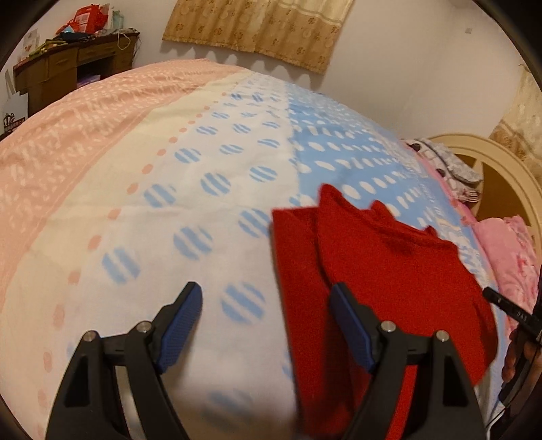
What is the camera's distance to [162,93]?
0.960 feet

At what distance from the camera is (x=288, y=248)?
0.146 meters

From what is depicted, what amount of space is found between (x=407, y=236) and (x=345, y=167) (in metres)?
0.158

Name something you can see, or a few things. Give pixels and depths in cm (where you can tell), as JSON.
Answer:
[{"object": "pink pillow", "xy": [508, 250]}, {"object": "cluttered wooden desk", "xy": [67, 67]}, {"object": "bedspread", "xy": [169, 176], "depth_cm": 17.6}, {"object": "cream headboard", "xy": [501, 176]}]

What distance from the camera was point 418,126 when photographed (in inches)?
51.16

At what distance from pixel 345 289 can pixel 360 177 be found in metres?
0.264

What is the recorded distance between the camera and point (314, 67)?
4.321ft

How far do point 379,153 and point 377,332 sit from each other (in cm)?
54.8

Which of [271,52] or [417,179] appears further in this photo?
[271,52]

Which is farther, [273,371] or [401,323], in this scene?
[401,323]

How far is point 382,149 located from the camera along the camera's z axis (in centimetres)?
53.2

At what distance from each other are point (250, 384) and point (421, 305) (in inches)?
7.24

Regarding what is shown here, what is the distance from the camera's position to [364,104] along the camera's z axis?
5.018 ft

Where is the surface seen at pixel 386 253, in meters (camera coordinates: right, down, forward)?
(0.127, 0.025, 0.188)

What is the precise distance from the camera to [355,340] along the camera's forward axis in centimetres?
7.8

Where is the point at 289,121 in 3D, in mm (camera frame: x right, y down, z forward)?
(49, -215, 369)

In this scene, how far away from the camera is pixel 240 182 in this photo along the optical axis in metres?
0.200

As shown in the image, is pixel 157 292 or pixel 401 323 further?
pixel 401 323
